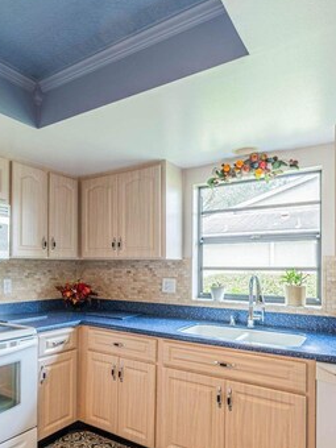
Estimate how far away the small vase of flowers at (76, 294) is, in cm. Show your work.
Opposite edges: (59, 293), (97, 293)
True span ≈ 34.5 cm
Span in the image = 97 - 59 = 38 px
Focal length ≈ 370 px
Depth = focal length · true span / span in the image = 370 · 34.5 / 38 = 335.9 cm
